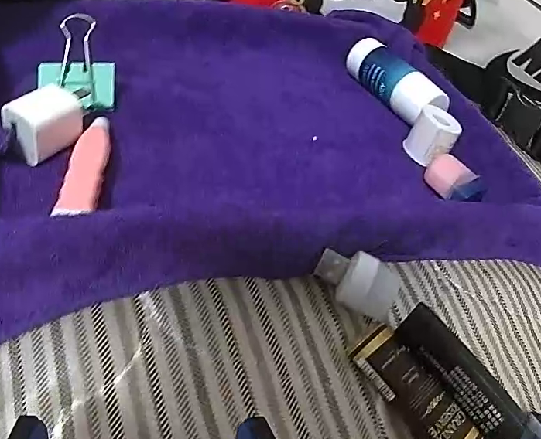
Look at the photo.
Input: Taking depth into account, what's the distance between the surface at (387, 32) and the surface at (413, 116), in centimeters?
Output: Around 9.9 cm.
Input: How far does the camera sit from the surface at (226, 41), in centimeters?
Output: 32.3 cm, roughly.
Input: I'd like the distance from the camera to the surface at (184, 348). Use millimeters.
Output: Estimated at 164 mm.
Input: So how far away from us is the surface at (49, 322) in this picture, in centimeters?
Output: The depth is 15.4 cm.
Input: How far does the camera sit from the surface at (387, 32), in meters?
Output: Somewhere near 0.368 m.
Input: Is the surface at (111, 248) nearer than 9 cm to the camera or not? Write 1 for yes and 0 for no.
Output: 0
